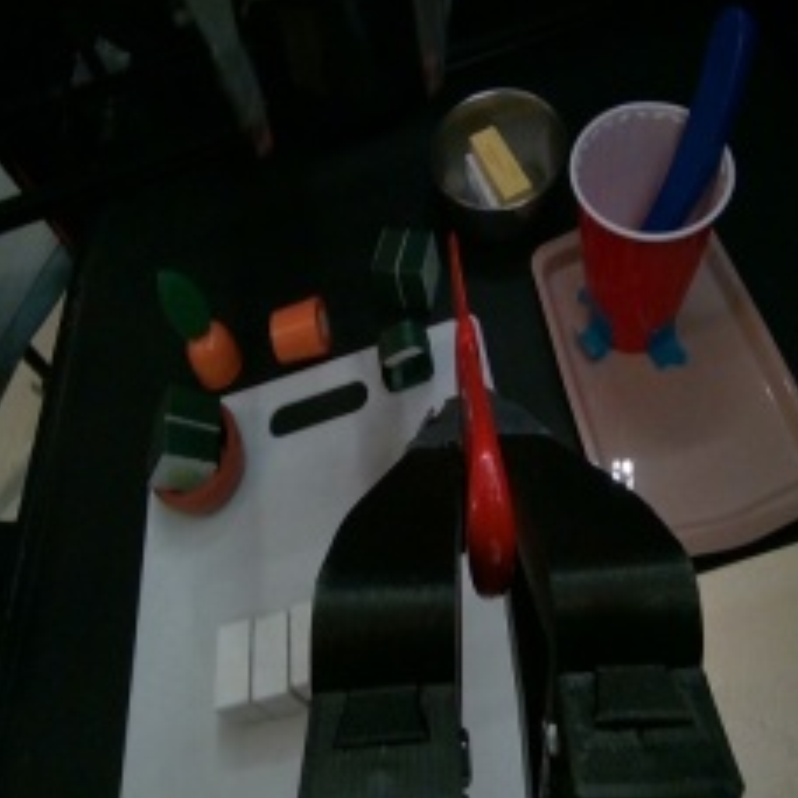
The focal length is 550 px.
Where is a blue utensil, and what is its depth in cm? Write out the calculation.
Position in the image: (726, 68)
Edge pixels: (688, 117), (727, 132)
Span in pixels = √((727 - 688)² + (132 - 117)²) = 42 px
Real span ≈ 2.6 cm
Depth = focal length · real span / span in pixels = 550 · 2.6 / 42 = 34.0 cm
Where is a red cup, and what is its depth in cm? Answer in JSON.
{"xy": [635, 281], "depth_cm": 36.8}
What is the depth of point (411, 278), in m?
0.46
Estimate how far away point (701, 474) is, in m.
0.38
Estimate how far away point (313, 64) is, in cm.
58.2
